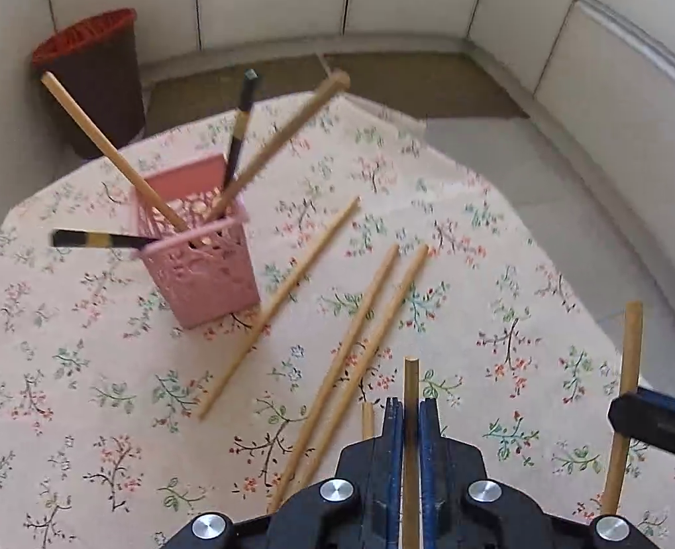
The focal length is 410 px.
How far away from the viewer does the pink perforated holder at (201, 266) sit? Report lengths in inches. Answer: around 10.3 in
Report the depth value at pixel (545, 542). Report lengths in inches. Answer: around 2.2 in
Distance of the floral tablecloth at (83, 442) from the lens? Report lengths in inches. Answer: around 9.8 in
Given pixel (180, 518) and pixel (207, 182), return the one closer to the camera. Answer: pixel (180, 518)
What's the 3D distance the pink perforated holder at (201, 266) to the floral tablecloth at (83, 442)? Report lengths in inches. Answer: around 6.6 in
